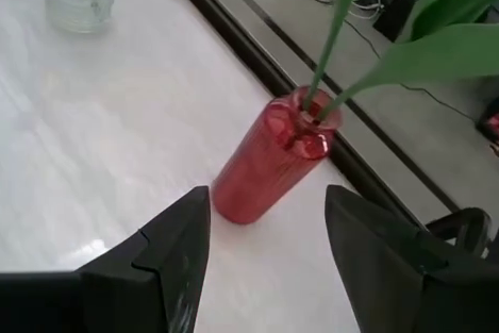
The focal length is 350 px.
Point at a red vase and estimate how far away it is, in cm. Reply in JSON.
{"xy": [266, 163], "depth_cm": 22.2}
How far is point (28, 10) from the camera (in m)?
0.34
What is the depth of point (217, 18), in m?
0.42
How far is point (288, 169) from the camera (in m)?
0.22
